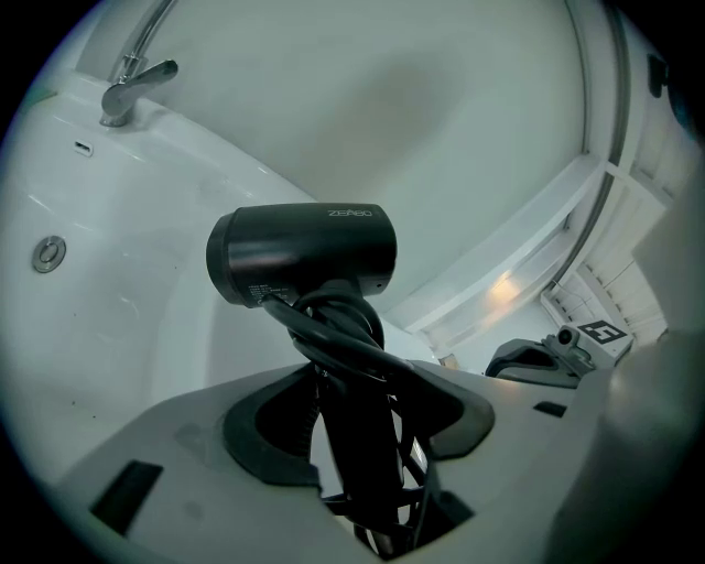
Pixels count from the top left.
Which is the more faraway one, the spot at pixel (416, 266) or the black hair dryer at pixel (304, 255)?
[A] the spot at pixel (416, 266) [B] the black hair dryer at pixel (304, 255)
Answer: A
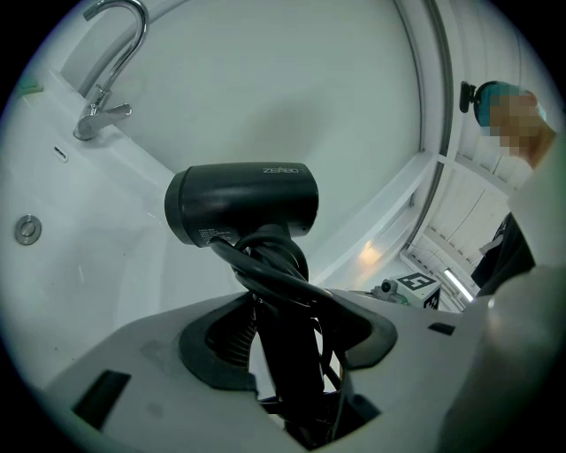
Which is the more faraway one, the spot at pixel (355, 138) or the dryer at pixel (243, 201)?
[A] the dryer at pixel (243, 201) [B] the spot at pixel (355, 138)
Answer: B
